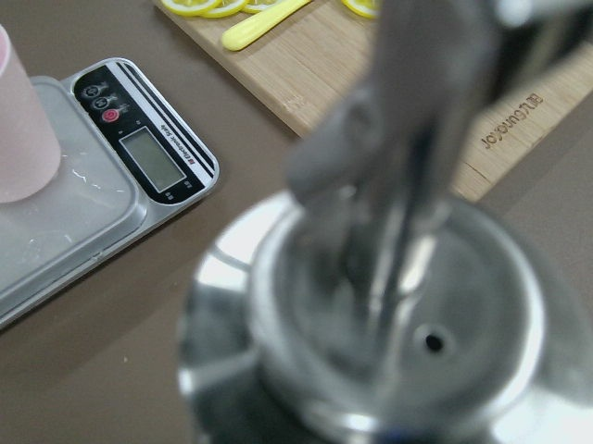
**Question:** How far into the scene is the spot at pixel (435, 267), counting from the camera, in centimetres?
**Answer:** 11.1

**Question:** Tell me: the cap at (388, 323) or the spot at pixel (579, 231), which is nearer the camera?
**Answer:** cap at (388, 323)

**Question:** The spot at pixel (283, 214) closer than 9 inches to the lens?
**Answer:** Yes

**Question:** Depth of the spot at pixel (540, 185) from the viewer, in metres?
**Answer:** 0.313

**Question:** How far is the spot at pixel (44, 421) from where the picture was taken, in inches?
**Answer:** 9.4

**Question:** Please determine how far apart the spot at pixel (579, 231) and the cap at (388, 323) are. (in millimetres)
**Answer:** 261

